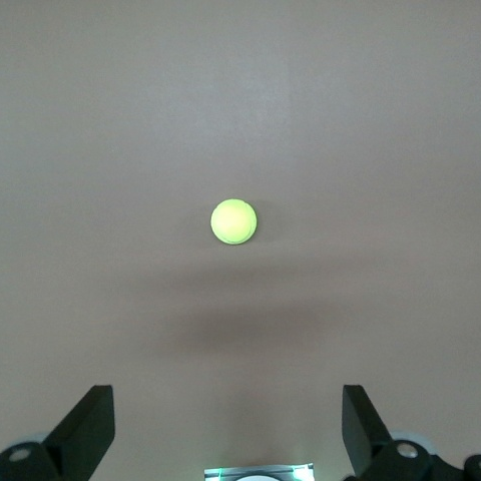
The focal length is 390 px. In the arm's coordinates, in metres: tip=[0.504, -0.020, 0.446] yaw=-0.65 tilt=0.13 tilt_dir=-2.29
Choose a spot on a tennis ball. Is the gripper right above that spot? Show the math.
Tennis ball: at (232, 221)
Going straight down, the gripper lands at: (248, 227)
Offset right in the image ≈ -0.022 m
Offset up in the image ≈ 0.009 m
Image right, in the arm's axes = (cos(yaw), sin(yaw)) = (cos(-0.65), sin(-0.65)) = (0.796, -0.605)
Image up, in the arm's axes = (-sin(yaw), cos(yaw)) = (0.605, 0.796)
Move = offset right × image right + offset up × image up = -0.022 × (0.796, -0.605) + 0.009 × (0.605, 0.796) = (-0.012, 0.020) m
Goal = tip + move = (0.504, -0.020) + (-0.012, 0.020) = (0.492, 0.000) m
Length of the move = √((-0.012)² + 0.020²) = 0.023 m
Lined up (within 0.02 m)? 0.023 ≥ 0.02, so no
